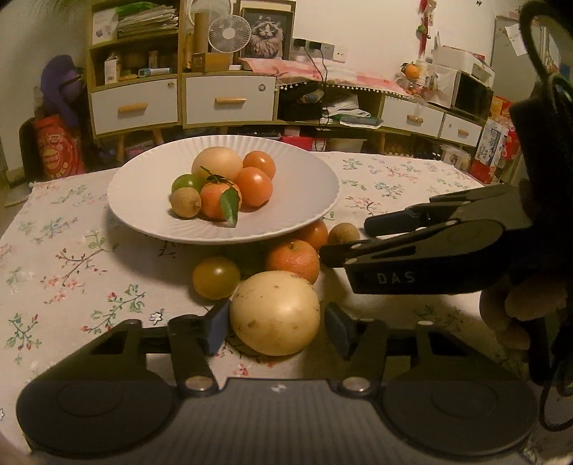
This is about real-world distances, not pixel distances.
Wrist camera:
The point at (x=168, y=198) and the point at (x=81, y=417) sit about 9 inches from each other.
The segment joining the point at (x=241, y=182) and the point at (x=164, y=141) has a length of 40 inches.
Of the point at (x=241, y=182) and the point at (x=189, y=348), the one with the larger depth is the point at (x=241, y=182).
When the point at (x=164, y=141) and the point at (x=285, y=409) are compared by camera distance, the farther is the point at (x=164, y=141).
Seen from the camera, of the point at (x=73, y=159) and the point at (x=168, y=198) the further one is the point at (x=73, y=159).
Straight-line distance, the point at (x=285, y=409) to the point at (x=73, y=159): 53 inches.
